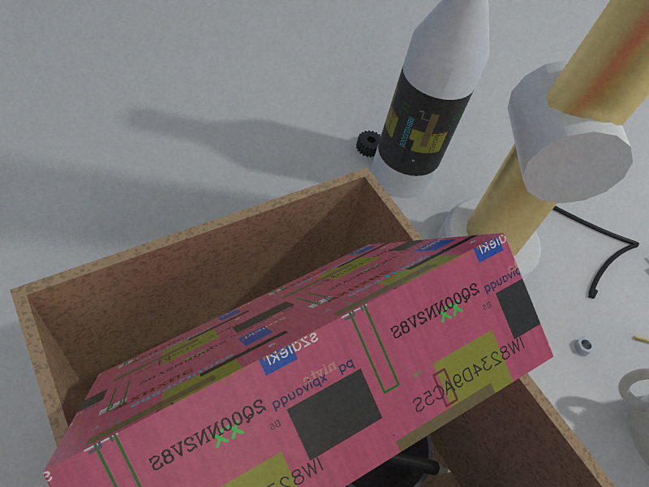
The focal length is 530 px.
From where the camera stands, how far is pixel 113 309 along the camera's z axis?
376 millimetres

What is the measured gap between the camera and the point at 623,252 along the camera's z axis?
2.072 ft

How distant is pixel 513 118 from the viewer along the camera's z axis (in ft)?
1.55

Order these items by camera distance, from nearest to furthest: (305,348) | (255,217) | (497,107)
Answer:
(305,348) < (255,217) < (497,107)

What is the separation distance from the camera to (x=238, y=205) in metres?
0.59

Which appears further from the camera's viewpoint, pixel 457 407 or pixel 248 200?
pixel 248 200

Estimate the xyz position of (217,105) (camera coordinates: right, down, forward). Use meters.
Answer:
(-0.139, -0.178, 0.682)

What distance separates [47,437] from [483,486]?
352mm

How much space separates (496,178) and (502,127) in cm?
26.0

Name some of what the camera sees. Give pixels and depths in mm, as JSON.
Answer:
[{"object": "gear", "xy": [367, 143], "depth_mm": 660}, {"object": "box", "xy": [313, 374], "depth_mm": 203}, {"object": "nut", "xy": [586, 343], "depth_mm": 551}]

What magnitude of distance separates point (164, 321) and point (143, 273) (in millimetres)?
77

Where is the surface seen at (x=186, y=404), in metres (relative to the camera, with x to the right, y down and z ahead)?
(-0.050, 0.058, 0.189)

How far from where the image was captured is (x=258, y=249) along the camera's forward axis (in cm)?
41.5

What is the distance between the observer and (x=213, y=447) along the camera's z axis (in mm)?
192

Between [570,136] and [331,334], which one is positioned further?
[570,136]

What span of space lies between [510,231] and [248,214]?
280 mm

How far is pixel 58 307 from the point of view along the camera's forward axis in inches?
13.44

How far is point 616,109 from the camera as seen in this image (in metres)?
0.40
